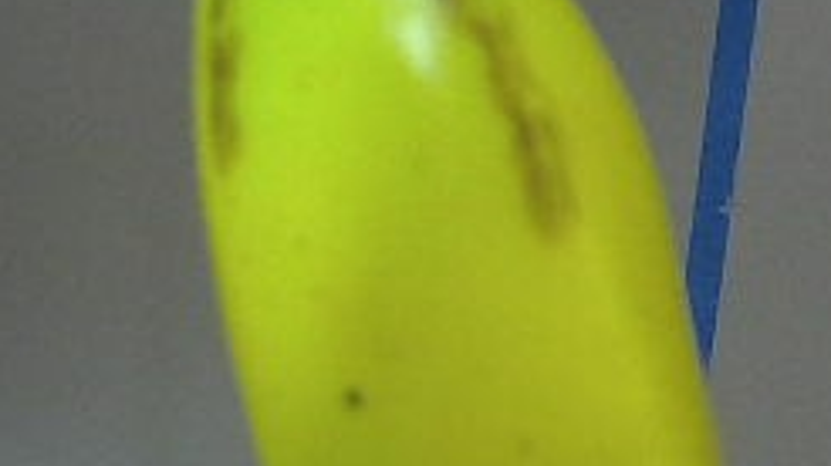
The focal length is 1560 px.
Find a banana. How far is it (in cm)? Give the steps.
Pixel: (430, 184)
Opposite edges: (250, 423), (690, 331)
Size in the image = √((690 - 250)² + (423 - 331)²) = 450 px
Real size ≈ 3.5 cm
Distance from the camera = focal length × real size / size in the image = 1560 × 3.5 / 450 = 12.1 cm
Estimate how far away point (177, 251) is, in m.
0.492
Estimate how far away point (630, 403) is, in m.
0.115
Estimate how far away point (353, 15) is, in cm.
11.1
